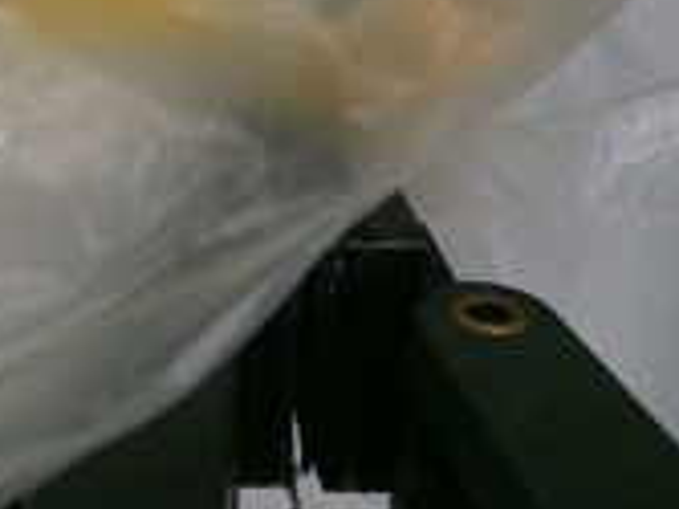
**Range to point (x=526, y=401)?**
0.068 m

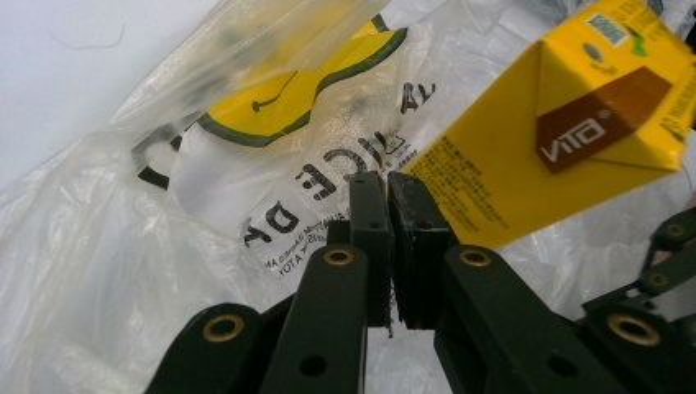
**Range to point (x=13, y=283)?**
0.116 m

